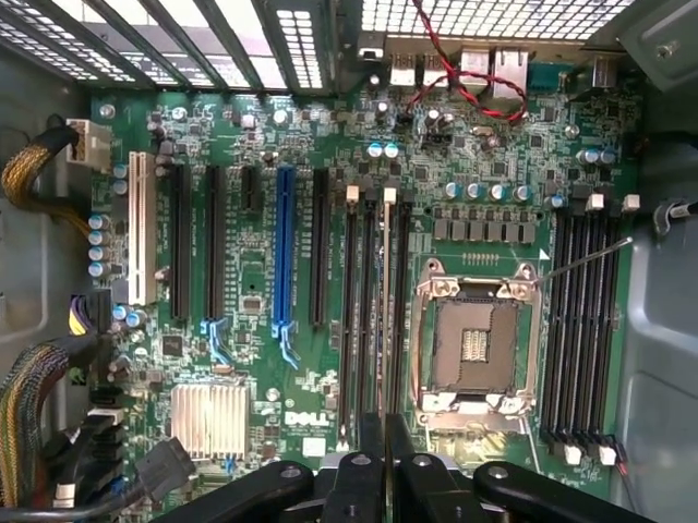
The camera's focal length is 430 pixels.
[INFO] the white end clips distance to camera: 23.4 cm
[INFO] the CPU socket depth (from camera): 25.9 cm
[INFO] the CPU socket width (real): 7.7 cm
